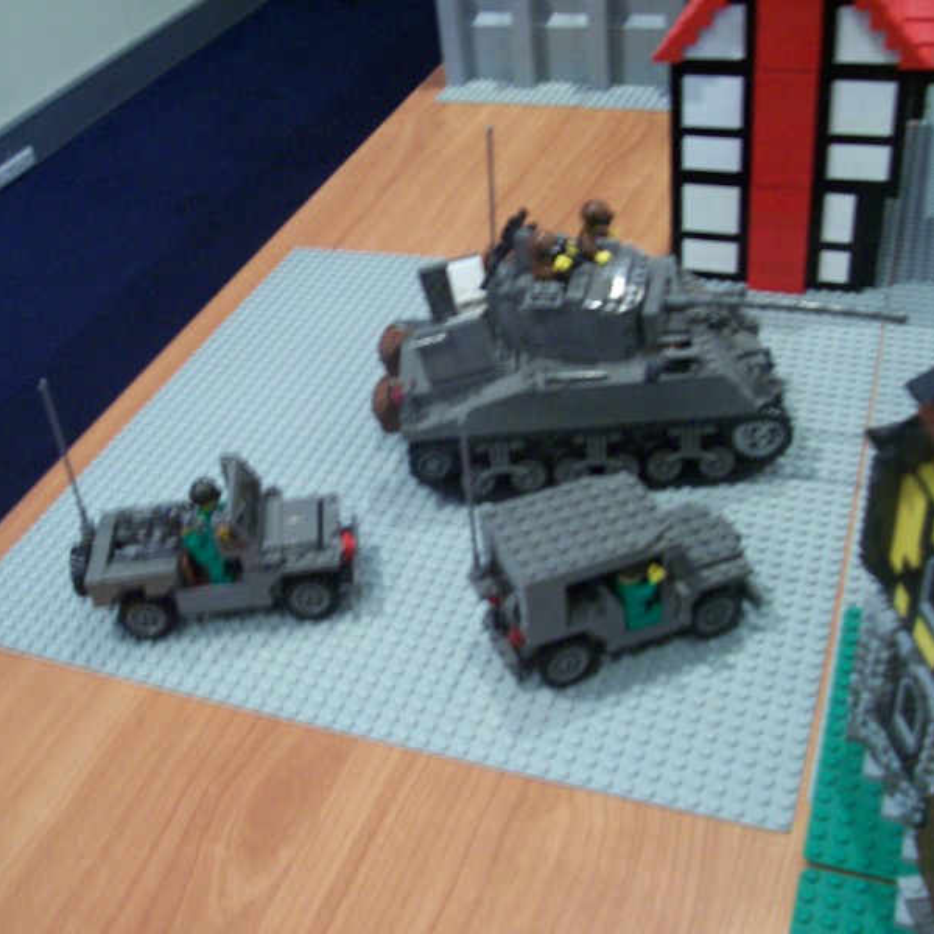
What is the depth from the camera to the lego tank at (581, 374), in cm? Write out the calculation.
Edges: (372, 395), (783, 392)
Actual span parallel to the image plane ≈ 20.1 cm
Apparent span = √((783 − 372)² + (395 − 392)²) = 411 px
Focal length ≈ 1220 px
Depth = focal length × actual span / apparent span = 1220 × 20.1 / 411 = 59.7 cm
